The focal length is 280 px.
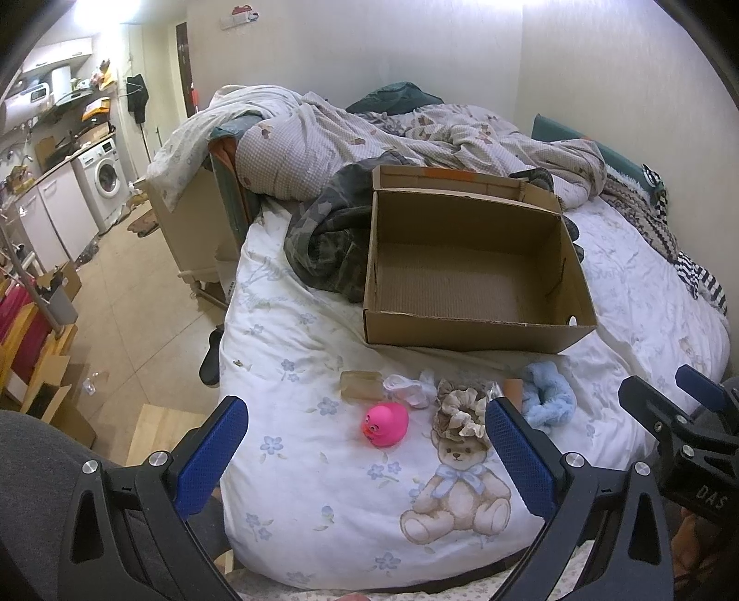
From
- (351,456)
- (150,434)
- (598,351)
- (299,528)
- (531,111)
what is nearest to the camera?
(299,528)

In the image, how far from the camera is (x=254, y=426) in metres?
0.271

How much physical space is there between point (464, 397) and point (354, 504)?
15.3 centimetres

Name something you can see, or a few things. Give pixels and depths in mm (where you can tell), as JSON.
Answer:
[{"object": "rumpled quilt", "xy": [369, 138]}, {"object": "washing machine", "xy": [106, 184]}, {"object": "bed", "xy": [323, 462], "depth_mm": 252}, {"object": "striped cloth", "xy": [702, 282]}]

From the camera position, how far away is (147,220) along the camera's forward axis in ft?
5.490

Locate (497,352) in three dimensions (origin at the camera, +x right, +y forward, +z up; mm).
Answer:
(167, 332, -48)

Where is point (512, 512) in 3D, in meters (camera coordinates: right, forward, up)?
(0.147, 0.206, -0.199)

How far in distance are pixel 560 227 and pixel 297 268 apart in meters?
0.409

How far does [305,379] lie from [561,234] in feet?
1.333

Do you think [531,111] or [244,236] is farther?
[531,111]

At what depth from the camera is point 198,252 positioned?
899 mm

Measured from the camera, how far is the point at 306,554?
0.187m

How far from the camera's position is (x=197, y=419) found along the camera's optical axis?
1.930ft

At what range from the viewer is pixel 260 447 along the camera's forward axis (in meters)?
0.255

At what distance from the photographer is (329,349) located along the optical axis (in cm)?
34.7

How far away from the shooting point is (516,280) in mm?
403

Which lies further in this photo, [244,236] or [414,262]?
[244,236]

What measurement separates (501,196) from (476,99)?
1.484m
